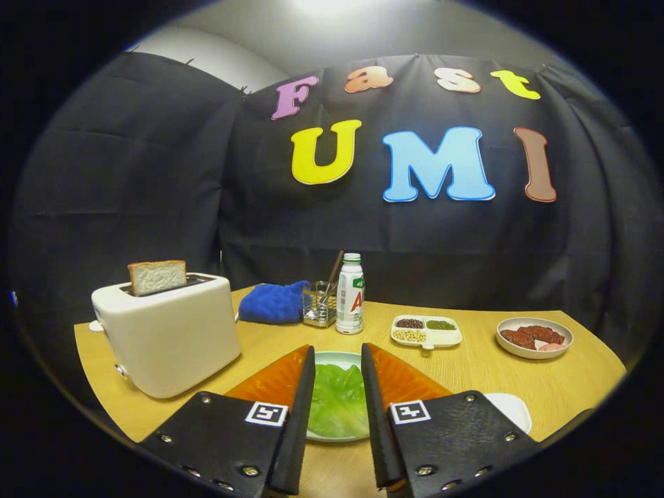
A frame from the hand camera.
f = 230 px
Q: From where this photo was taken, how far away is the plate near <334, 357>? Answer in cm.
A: about 32.7 cm
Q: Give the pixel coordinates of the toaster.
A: <167, 339>
